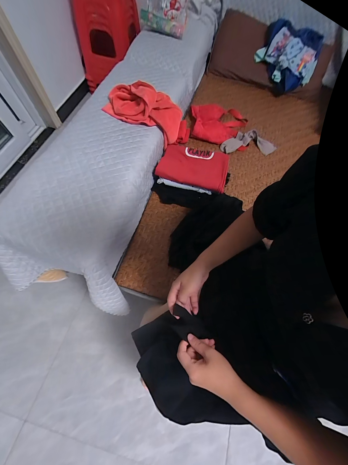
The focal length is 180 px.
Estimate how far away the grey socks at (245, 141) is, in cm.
83.6
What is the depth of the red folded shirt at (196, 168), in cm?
66.5
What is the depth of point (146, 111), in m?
0.58
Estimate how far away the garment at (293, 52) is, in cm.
94.3
